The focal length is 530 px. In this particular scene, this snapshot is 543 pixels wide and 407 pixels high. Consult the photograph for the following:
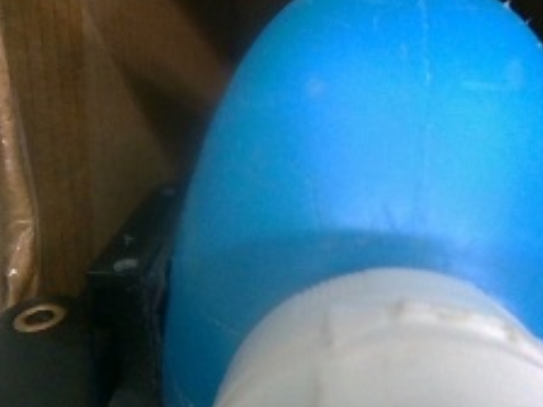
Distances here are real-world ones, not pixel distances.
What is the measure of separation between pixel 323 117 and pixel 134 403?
0.051 metres

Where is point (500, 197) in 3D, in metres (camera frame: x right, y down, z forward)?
(0.032, -0.001, 0.071)

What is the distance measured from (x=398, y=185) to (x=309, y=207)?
0.49 inches

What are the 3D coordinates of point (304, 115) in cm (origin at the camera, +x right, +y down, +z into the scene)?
(0.5, -1.2, 7.3)

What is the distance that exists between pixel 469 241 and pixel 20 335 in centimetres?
5.9

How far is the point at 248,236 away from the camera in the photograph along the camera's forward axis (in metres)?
0.074

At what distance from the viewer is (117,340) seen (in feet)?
0.257

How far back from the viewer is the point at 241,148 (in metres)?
0.077

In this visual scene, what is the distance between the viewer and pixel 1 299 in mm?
86

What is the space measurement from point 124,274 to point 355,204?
3.4 centimetres

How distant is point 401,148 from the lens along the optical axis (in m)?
0.070

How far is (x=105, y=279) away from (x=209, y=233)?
0.62 inches

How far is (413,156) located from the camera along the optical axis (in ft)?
0.229

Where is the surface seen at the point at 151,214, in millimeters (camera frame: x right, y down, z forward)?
(-21, 2, 93)

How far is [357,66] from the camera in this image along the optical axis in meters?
0.073

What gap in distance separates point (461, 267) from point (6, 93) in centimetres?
8.3

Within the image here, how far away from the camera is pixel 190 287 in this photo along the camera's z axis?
0.079m

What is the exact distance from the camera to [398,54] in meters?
0.073
